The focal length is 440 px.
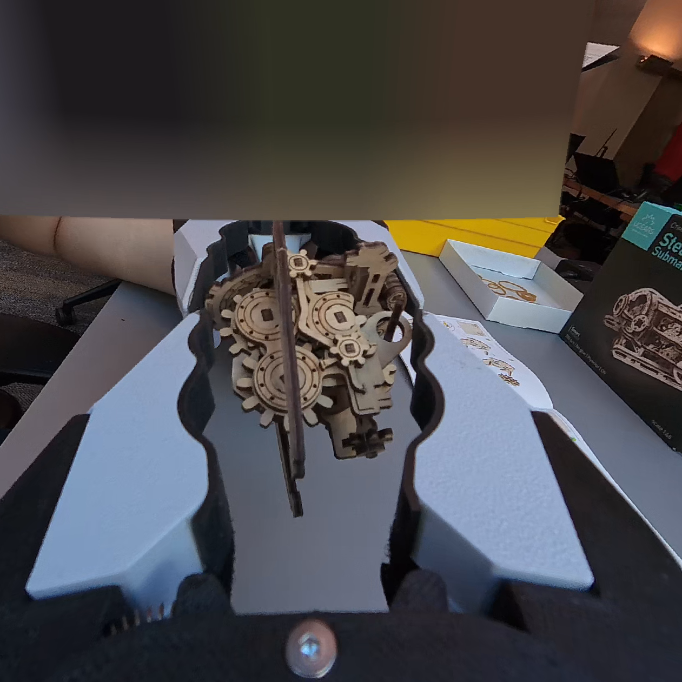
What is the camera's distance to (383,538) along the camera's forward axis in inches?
9.48

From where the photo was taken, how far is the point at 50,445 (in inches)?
3.14

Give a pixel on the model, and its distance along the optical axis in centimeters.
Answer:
[276, 326], 13.8 centimeters

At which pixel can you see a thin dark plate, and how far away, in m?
[292,388], 0.126 m

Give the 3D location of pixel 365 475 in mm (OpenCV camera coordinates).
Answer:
(15, 86, 275)

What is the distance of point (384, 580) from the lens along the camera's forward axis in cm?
22.1

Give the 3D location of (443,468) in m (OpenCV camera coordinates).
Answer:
(0.018, 0.023, 0.078)

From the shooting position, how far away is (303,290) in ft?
0.47

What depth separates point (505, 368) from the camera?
0.43 meters

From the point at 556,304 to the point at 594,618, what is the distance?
0.66 metres

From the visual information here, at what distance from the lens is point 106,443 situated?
8.0 centimetres

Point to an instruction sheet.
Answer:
(484, 354)

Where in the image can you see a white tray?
[507,286]

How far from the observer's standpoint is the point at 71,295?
1.53 metres

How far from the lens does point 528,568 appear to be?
63 mm
